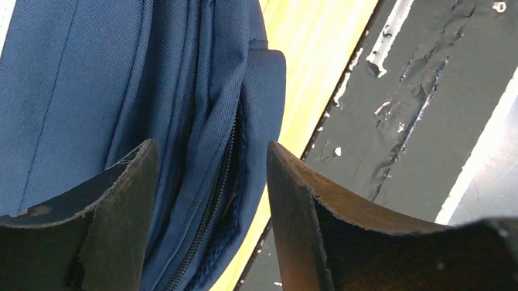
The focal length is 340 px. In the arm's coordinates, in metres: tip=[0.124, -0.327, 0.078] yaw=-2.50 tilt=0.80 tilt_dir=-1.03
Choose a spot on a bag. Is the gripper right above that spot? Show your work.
Bag: at (75, 45)
Going straight down, the gripper lands at: (210, 146)
Gap right in the image ≈ -0.059 m
Gap up in the image ≈ 0.044 m
Image right, in the arm's axes = (cos(yaw), sin(yaw)) = (cos(-2.50), sin(-2.50)) = (-0.801, -0.598)
Image up, in the arm's axes = (-sin(yaw), cos(yaw)) = (0.598, -0.801)
Move = gap right × image right + gap up × image up = -0.059 × (-0.801, -0.598) + 0.044 × (0.598, -0.801) = (0.074, 0.000) m
New position = tip + move = (0.124, -0.327) + (0.074, 0.000) = (0.198, -0.327) m
Length of the move = √(0.074² + 0.000²) = 0.074 m
Lined up (within 0.02 m)? 0.074 ≥ 0.02, so no
